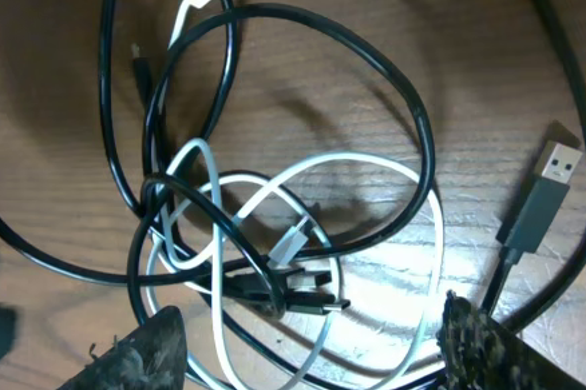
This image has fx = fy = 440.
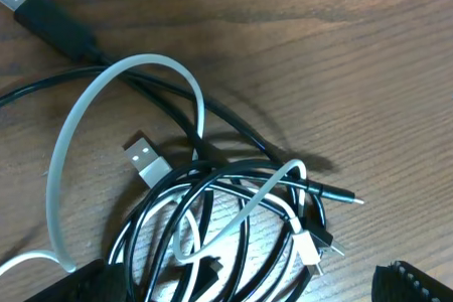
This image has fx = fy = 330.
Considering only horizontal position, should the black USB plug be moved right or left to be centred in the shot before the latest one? left
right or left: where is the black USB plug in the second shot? left
